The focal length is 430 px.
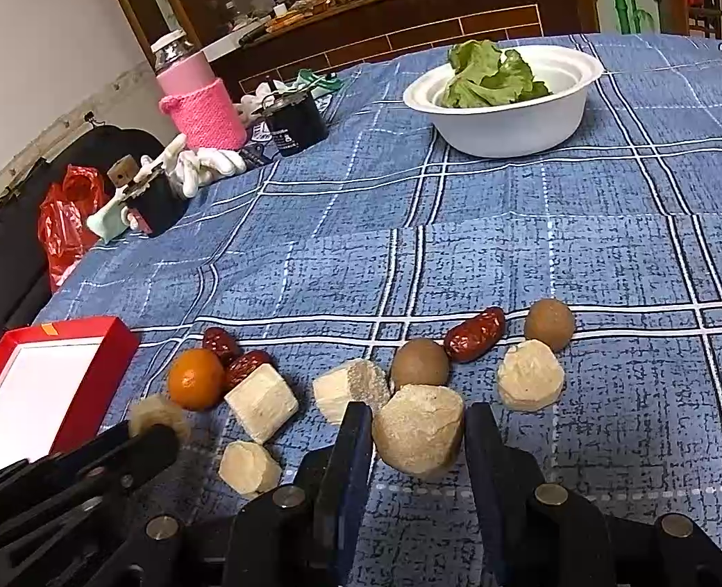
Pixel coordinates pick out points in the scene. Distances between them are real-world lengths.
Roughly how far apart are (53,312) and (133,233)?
5.42 inches

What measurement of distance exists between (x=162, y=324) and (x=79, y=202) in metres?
0.78

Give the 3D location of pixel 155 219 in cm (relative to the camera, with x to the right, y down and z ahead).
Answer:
(-22.2, -7.9, 41.5)

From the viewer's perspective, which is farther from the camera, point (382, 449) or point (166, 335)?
point (166, 335)

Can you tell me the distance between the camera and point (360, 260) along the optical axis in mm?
247

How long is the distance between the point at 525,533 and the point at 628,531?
22mm

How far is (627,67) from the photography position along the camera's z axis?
326mm

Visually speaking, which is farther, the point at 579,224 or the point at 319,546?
the point at 579,224

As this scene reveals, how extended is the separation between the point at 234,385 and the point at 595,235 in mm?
201

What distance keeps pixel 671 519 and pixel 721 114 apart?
34.2cm

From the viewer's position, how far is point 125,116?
58.85 inches

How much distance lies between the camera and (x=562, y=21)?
32.10 inches

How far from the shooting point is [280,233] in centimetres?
30.8

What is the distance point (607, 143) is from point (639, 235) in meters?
0.11

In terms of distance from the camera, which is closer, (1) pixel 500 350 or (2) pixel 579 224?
(1) pixel 500 350

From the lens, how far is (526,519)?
7.0 centimetres

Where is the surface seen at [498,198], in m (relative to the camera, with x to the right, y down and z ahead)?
(0.082, -0.059, 0.246)

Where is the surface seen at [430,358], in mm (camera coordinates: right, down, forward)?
(27, 26, 166)

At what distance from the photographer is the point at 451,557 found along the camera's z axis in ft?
0.40

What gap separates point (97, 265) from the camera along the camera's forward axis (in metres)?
0.44

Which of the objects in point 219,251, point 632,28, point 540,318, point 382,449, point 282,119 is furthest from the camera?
point 632,28

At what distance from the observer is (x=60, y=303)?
410 millimetres

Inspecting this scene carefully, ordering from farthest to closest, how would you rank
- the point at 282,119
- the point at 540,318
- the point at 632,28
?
1. the point at 632,28
2. the point at 282,119
3. the point at 540,318
